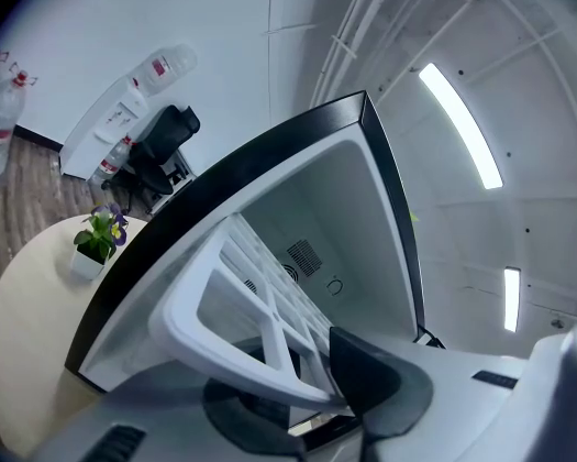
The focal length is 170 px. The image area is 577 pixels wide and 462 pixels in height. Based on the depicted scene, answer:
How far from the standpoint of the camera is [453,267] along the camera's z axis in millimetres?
2649

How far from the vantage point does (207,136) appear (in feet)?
7.102

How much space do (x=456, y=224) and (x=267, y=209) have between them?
11.965ft

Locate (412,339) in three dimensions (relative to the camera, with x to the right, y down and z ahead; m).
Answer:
(0.242, 0.213, 0.231)

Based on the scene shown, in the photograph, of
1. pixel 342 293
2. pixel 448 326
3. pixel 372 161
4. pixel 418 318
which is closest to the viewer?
pixel 372 161

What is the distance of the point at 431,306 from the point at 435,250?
171.4 centimetres

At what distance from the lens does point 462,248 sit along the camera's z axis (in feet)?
7.346

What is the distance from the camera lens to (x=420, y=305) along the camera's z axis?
19.5 centimetres

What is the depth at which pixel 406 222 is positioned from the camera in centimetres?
14.2

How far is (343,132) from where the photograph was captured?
0.109m

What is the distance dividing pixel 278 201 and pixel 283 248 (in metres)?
0.094

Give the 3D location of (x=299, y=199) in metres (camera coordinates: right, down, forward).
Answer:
(0.021, -0.061, 0.322)

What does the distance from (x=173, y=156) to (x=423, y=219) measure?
14.815 ft

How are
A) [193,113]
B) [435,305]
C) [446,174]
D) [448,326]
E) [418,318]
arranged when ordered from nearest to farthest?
[418,318]
[193,113]
[446,174]
[448,326]
[435,305]

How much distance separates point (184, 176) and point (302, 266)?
2.117 meters

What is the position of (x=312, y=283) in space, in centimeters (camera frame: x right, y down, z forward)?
(5.7, 12.5, 38.2)

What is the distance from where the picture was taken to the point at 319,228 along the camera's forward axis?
346mm

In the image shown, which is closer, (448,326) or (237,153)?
(237,153)

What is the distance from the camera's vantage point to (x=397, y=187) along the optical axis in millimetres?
130

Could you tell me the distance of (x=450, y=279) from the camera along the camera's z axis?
287.7 centimetres

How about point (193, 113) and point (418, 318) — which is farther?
point (193, 113)

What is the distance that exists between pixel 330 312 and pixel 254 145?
17.23 inches

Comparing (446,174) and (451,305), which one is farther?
(451,305)
